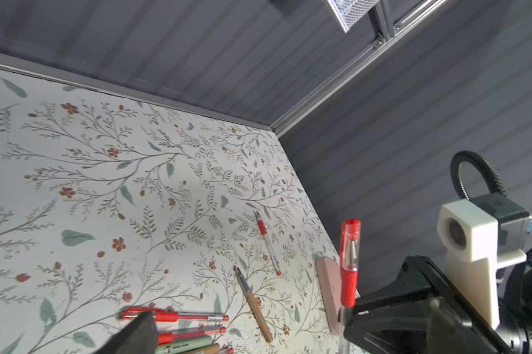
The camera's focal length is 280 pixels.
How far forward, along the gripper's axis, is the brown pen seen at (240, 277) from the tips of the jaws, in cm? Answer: 27.3
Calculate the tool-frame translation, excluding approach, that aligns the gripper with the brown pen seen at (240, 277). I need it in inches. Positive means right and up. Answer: -3.3, -10.9
